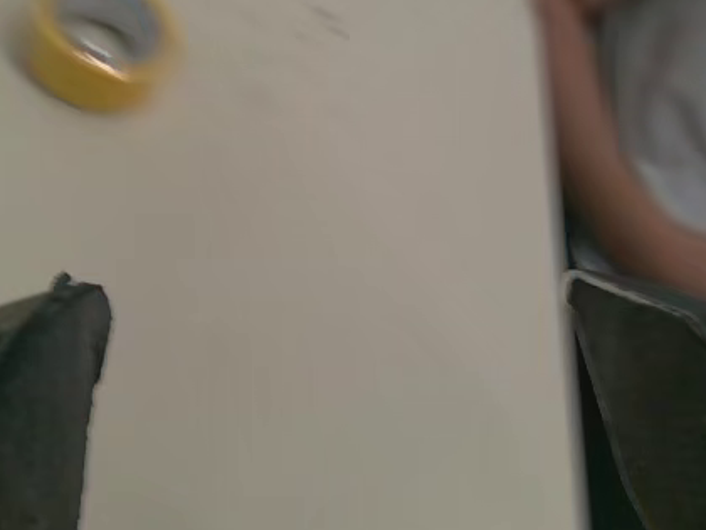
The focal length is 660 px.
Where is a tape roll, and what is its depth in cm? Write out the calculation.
Location: (103, 39)
Endpoints: (33, 14), (167, 64)
Span in pixels = sqrt((167 - 33)^2 + (64 - 14)^2) = 143 px
Real span: about 4.1 cm
Distance from the camera = focal length * real span / span in pixels = 660 * 4.1 / 143 = 18.9 cm
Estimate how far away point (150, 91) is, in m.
0.210
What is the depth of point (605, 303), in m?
0.090
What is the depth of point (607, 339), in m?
0.090
